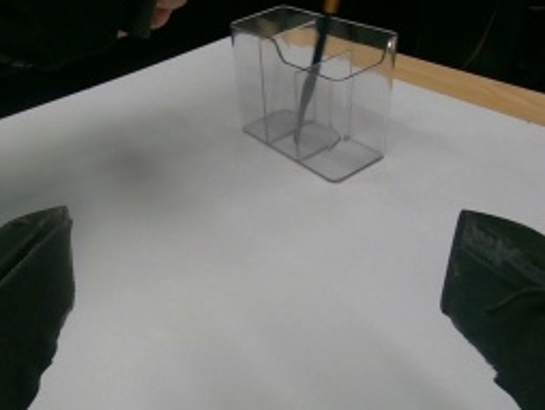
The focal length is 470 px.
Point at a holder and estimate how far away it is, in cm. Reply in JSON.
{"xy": [316, 89], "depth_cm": 32.8}
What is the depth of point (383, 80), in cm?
33.0
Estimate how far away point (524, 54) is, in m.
1.471
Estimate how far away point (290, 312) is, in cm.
27.4
